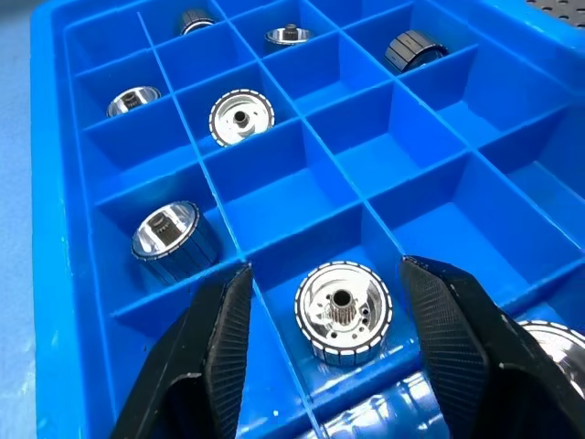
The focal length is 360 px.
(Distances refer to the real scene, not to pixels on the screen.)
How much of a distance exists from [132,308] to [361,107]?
0.139m

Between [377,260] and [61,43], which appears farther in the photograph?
[61,43]

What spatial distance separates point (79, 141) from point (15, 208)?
10.0 centimetres

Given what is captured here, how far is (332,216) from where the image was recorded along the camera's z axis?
140 mm

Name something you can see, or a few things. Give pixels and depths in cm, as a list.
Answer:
- roller [342, 313]: 13.1 cm

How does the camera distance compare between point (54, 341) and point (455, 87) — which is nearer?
point (54, 341)

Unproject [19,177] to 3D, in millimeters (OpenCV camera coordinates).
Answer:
(-187, -30, 243)

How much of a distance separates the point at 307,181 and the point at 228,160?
4.4cm

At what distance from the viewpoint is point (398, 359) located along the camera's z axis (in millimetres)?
111

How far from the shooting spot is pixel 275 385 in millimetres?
140

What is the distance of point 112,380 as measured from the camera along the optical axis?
106mm

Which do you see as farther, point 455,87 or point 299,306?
point 455,87

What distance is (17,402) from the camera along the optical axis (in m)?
0.161

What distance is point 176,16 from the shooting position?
0.252 m

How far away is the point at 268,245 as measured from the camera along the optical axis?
0.136 metres

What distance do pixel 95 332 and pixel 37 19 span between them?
222 millimetres

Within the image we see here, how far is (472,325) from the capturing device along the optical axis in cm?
6.8

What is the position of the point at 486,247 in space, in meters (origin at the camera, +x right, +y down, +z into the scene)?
(0.086, 0.011, 0.157)
